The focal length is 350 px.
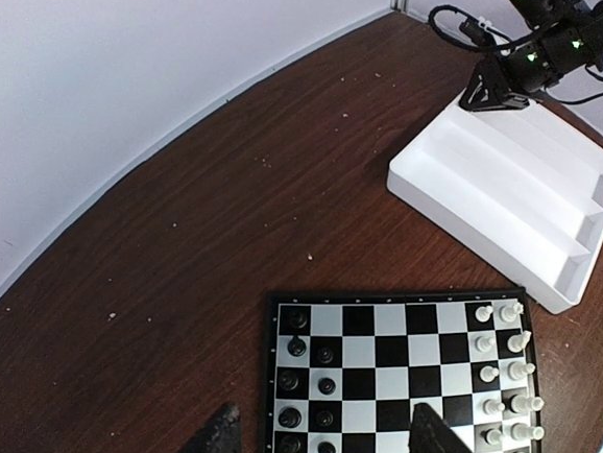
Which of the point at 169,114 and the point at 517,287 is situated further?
the point at 169,114

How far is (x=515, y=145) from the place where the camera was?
1.431ft

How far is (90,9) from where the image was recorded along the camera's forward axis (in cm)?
31.5

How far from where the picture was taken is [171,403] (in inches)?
12.81

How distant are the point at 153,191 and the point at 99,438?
1.075 feet

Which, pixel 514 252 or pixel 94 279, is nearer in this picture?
pixel 514 252

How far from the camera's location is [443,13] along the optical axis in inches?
24.32

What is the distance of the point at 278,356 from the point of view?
32.6 cm

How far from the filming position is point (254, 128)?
0.49 metres

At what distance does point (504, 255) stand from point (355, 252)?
16.7 cm

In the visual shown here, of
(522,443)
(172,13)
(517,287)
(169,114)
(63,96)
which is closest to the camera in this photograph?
(522,443)

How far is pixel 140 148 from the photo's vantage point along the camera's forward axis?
0.50 m

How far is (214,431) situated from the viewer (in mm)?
74

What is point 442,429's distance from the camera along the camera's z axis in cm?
7.1

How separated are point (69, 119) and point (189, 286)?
0.28 m

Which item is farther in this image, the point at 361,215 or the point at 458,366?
the point at 361,215

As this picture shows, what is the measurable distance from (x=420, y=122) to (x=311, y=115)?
15.9cm

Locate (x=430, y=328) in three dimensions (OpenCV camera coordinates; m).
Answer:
(0.127, 0.101, 0.323)

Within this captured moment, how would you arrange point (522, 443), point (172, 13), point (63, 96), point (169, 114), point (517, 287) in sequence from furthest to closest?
point (169, 114)
point (172, 13)
point (63, 96)
point (517, 287)
point (522, 443)

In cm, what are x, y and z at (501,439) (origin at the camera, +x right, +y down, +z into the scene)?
(18.8, 20.3, 25.4)

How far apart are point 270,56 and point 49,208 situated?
0.43 m

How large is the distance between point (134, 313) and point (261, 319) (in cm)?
15.8

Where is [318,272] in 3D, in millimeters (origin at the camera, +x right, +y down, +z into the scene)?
(19, 51, 381)
